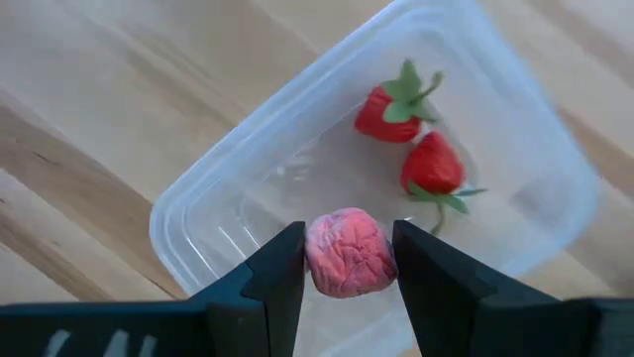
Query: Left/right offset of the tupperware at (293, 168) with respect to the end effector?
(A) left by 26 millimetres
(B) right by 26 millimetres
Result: A
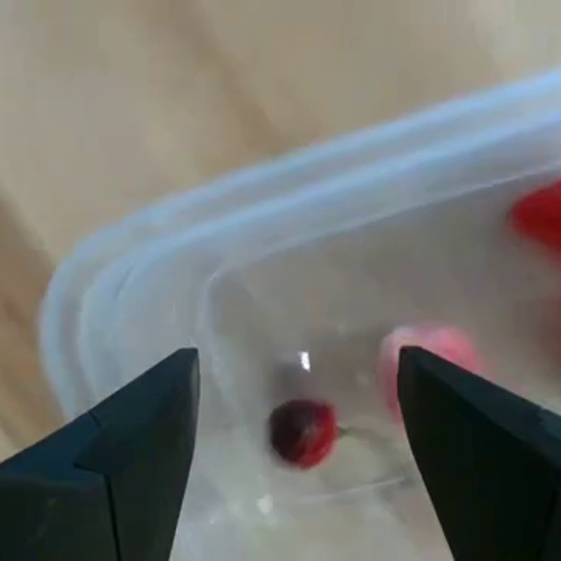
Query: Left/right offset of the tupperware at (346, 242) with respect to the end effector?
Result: Right by 15 millimetres
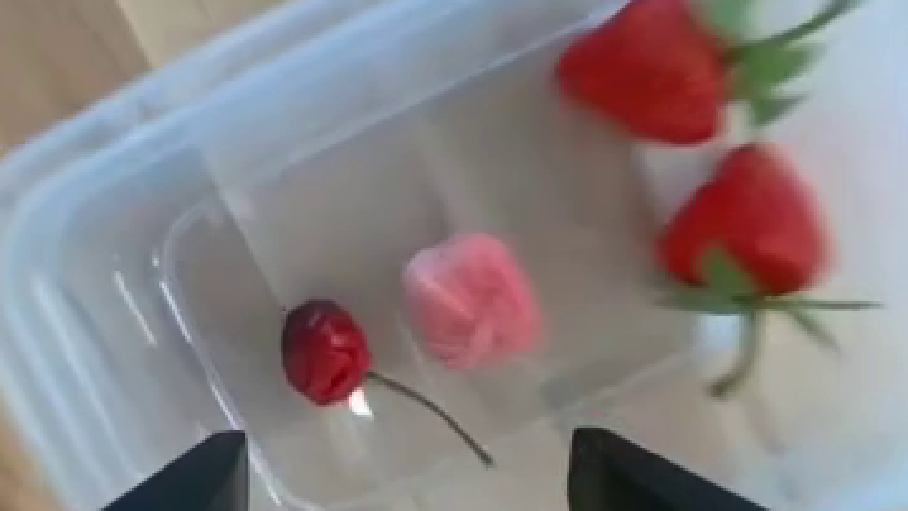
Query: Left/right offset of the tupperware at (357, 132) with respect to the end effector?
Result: Left by 6 millimetres
